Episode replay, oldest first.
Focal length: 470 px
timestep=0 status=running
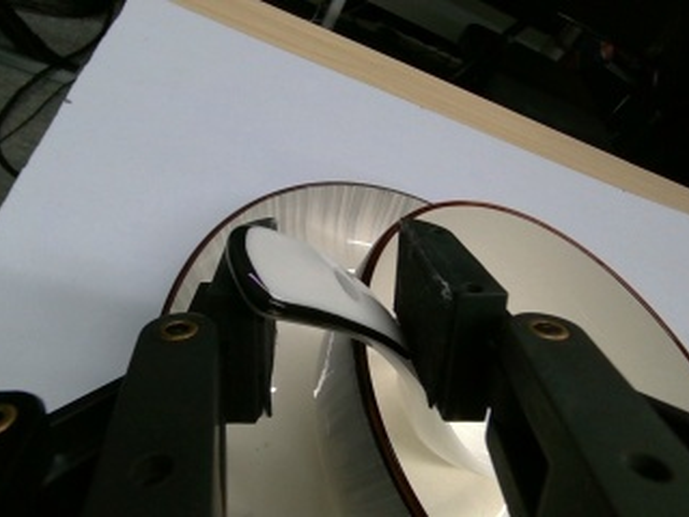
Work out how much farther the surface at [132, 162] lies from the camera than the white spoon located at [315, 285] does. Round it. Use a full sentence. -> The surface at [132, 162] is more remote from the camera than the white spoon located at [315, 285] by 10 centimeters.
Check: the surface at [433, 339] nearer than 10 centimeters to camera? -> Yes
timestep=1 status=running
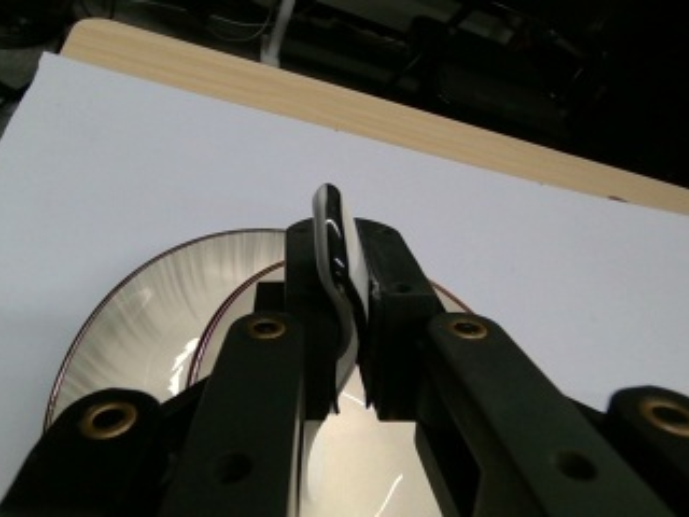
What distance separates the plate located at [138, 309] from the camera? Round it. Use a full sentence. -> The photo places the plate located at [138, 309] at a depth of 18 centimeters.
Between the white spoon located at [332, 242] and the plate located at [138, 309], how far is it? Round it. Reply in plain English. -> Straight-line distance, the plate located at [138, 309] to the white spoon located at [332, 242]: 12 centimeters.
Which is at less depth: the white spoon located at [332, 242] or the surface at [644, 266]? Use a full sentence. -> Comparing how far the white spoon located at [332, 242] and the surface at [644, 266] are from the camera, the nearer is the white spoon located at [332, 242].
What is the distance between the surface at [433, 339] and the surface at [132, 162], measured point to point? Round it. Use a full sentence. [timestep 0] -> The actual distance between the surface at [433, 339] and the surface at [132, 162] is close to 16 centimeters.
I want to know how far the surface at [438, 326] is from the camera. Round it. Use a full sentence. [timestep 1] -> Looking through the camera, the surface at [438, 326] is about 8 centimeters away.
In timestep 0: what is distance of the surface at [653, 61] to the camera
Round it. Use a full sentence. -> Looking through the camera, the surface at [653, 61] is about 113 centimeters away.
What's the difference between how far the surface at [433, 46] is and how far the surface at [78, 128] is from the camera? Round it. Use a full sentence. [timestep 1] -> Compared with the surface at [78, 128], the surface at [433, 46] is farther from the lens by 87 centimeters.
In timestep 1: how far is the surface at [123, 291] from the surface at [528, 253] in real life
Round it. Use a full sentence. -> The surface at [528, 253] and the surface at [123, 291] are 28 centimeters apart.
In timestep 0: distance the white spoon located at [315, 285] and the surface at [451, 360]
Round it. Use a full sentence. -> Measured in 3D, the distance from the white spoon located at [315, 285] to the surface at [451, 360] is 3 centimeters.
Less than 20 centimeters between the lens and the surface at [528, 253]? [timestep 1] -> No
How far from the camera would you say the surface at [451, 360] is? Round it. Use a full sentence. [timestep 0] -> In camera coordinates, the surface at [451, 360] has a depth of 8 centimeters.
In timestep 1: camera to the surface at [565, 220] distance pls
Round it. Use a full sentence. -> The distance from the camera to the surface at [565, 220] is 40 centimeters.
